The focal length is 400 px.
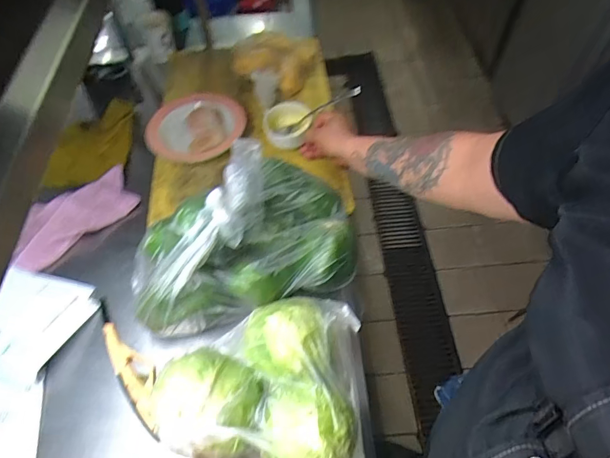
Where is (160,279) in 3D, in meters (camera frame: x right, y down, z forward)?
(-0.214, 0.075, 0.587)

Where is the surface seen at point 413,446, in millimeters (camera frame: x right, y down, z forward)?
(360, 724, 1323)

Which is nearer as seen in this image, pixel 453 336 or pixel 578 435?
pixel 578 435

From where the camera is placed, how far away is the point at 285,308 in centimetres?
56.1

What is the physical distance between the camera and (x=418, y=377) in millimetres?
1467

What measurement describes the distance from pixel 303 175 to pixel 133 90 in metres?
0.641

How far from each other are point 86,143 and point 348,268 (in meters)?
0.628

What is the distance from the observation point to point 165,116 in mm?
903

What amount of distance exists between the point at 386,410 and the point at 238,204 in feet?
3.749

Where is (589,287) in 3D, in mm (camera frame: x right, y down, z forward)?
(163, 34, 235)

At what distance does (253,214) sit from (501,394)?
1.395 feet

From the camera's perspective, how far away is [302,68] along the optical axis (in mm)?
1018

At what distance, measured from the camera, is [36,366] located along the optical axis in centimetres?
62.9

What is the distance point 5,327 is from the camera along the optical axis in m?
0.642

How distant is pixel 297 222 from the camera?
668 mm

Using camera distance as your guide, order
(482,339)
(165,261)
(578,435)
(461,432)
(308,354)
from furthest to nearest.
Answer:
(482,339)
(165,261)
(308,354)
(461,432)
(578,435)

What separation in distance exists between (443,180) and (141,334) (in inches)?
21.01

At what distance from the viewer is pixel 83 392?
2.095 feet

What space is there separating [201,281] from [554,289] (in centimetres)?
44.8

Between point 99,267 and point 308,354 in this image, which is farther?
point 99,267

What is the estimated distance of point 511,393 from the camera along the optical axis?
12.21 inches

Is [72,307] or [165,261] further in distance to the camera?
[72,307]

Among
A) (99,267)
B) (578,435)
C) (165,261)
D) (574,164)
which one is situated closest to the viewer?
(578,435)
